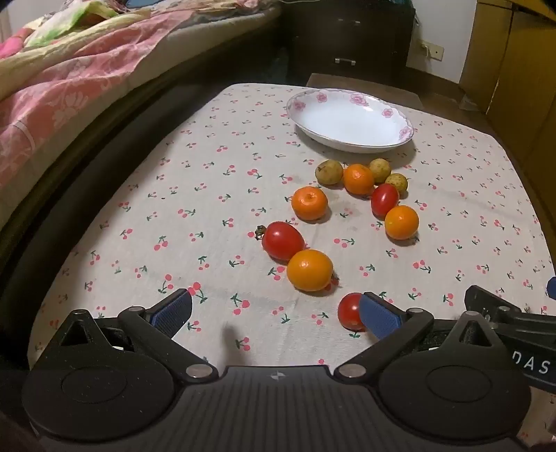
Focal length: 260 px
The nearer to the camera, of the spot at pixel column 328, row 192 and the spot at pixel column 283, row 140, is the spot at pixel column 328, row 192.
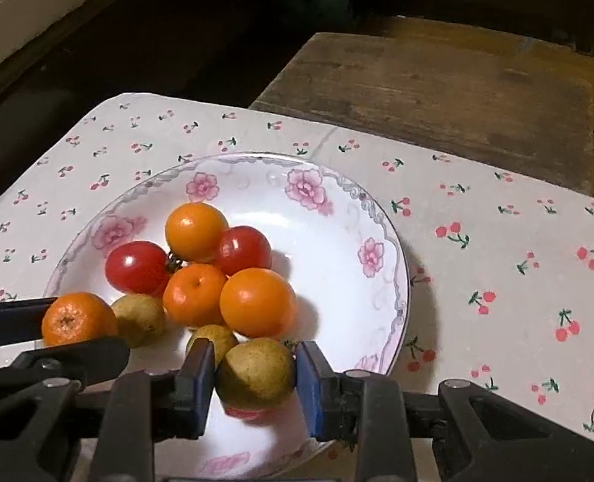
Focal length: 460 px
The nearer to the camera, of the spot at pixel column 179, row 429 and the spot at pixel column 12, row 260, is the spot at pixel column 179, row 429.
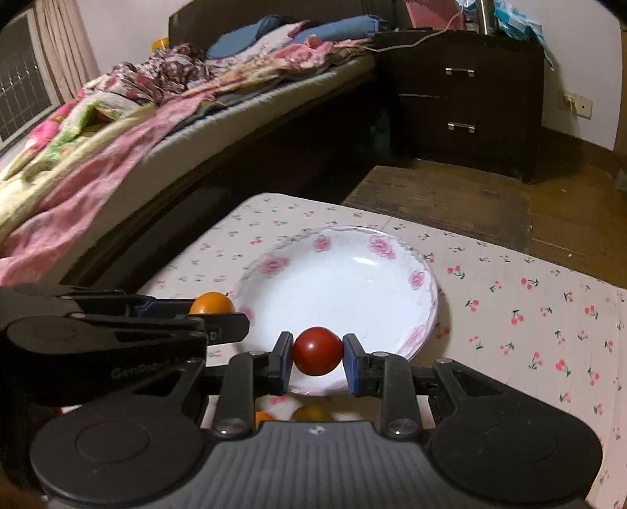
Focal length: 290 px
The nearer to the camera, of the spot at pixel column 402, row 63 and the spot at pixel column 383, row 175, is the spot at pixel column 383, row 175.
